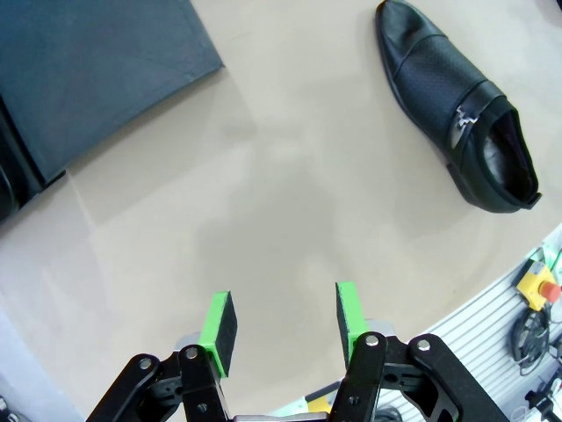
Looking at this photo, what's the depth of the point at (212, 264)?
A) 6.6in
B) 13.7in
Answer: B)
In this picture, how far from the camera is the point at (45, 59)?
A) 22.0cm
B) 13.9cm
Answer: A)
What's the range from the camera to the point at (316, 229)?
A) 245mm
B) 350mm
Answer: B)
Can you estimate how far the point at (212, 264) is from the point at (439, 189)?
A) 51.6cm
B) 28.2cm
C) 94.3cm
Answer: B)
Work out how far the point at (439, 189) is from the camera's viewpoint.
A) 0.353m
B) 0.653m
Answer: A)
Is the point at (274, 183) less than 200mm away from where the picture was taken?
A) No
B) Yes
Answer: A)
